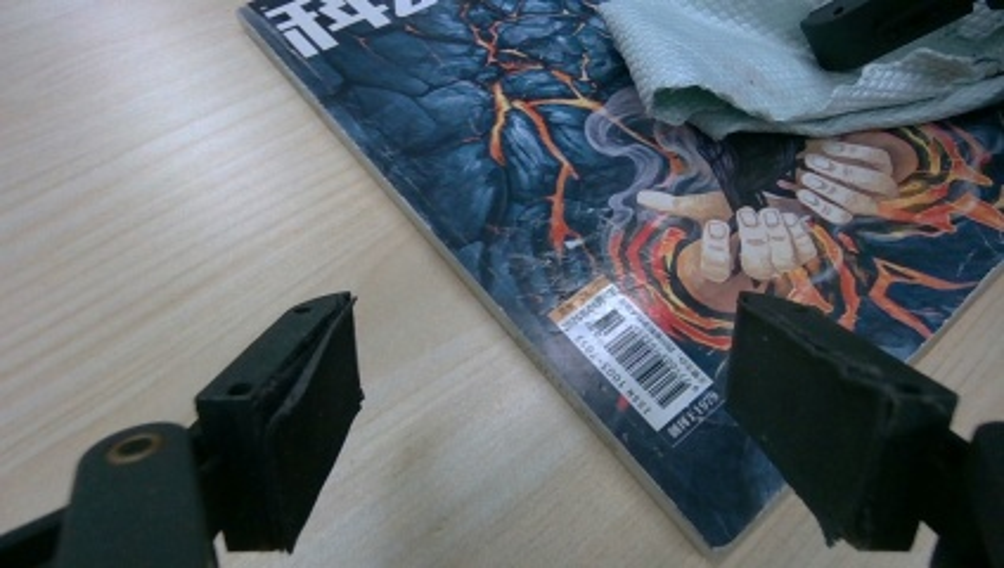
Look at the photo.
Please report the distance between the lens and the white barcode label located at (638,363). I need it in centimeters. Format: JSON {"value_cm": 12.8}
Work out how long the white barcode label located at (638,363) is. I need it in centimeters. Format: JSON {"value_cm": 3.9}
